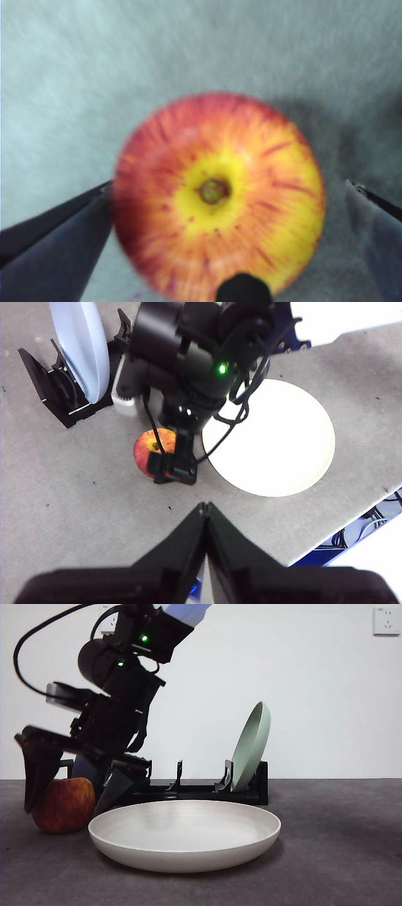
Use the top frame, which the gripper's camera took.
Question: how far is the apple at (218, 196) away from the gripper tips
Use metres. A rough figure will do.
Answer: My estimate: 0.04 metres.

